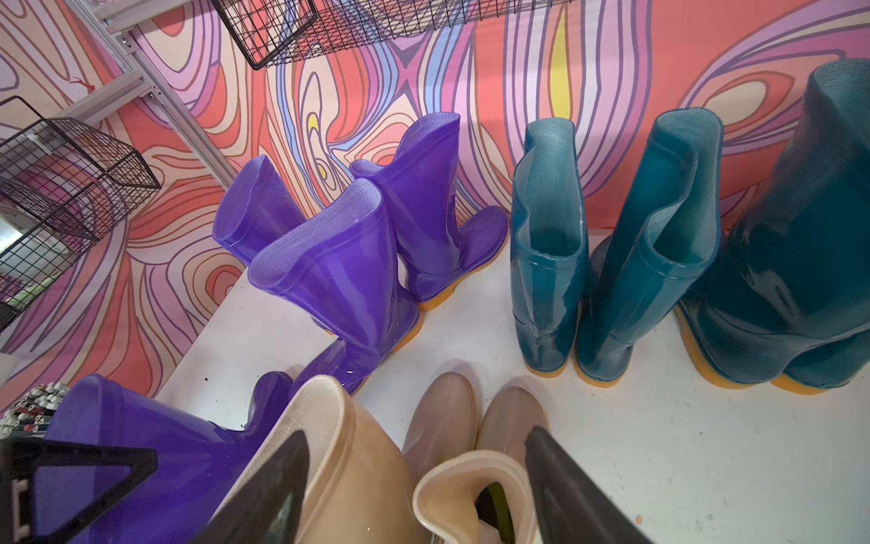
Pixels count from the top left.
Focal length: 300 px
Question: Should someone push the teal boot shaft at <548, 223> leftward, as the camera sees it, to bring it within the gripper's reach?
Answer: Yes

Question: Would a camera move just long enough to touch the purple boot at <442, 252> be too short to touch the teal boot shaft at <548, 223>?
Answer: No

